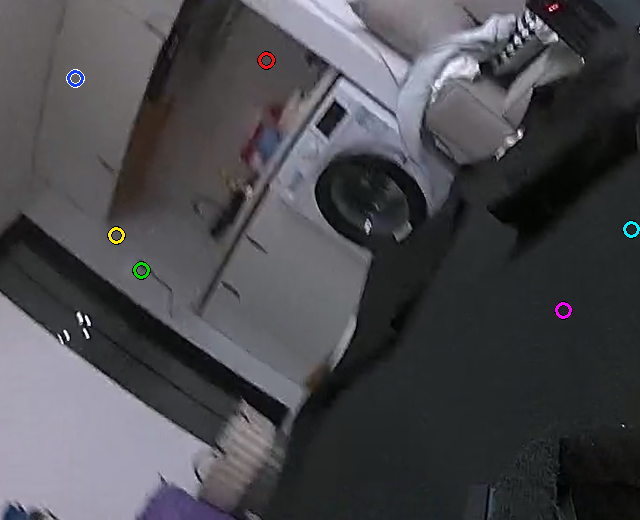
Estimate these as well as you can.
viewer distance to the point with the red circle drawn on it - 321 cm
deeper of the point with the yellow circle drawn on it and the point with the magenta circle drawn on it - The point with the yellow circle drawn on it
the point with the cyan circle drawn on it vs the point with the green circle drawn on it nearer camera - The point with the cyan circle drawn on it
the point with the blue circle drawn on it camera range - 329 cm
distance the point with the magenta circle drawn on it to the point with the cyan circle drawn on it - 6 cm
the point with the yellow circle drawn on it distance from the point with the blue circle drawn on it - 121 cm
